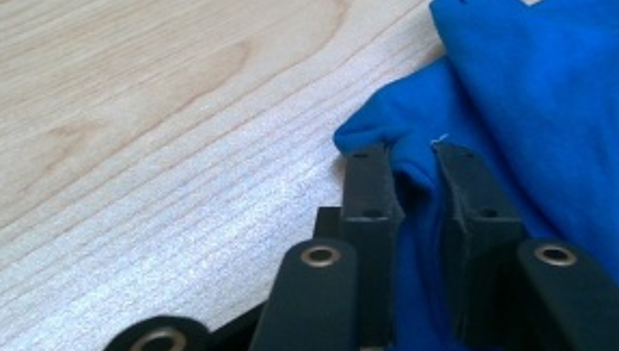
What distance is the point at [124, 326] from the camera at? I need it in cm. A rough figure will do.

10 cm

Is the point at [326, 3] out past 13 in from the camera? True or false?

False

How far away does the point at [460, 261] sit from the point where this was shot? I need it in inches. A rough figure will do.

3 in

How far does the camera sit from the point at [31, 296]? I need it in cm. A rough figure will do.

11 cm

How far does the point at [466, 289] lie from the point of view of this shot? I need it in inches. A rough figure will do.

3 in

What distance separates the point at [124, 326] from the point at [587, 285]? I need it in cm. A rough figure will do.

9 cm

